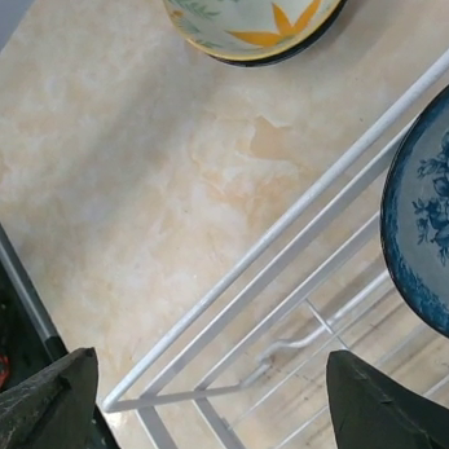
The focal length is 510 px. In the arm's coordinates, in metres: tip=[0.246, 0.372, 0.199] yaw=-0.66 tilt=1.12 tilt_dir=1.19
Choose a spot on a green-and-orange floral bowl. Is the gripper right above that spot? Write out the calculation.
Green-and-orange floral bowl: at (246, 17)
Spot straight below the gripper: (365, 364)
Offset right in the image ≈ -0.058 m
Offset up in the image ≈ 0.228 m
Image right, in the arm's axes = (cos(yaw), sin(yaw)) = (cos(-0.66), sin(-0.66)) = (0.790, -0.613)
Image up, in the arm's axes = (-sin(yaw), cos(yaw)) = (0.613, 0.790)
Move = offset right * image right + offset up * image up = -0.058 * (0.790, -0.613) + 0.228 * (0.613, 0.790) = (0.094, 0.216) m
New position = tip + move = (0.246, 0.372) + (0.094, 0.216) = (0.340, 0.588) m
Distance to move = sqrt(0.094^2 + 0.216^2) = 0.236 m
Lined up (within 0.02 m)? 0.236 >= 0.02, so no
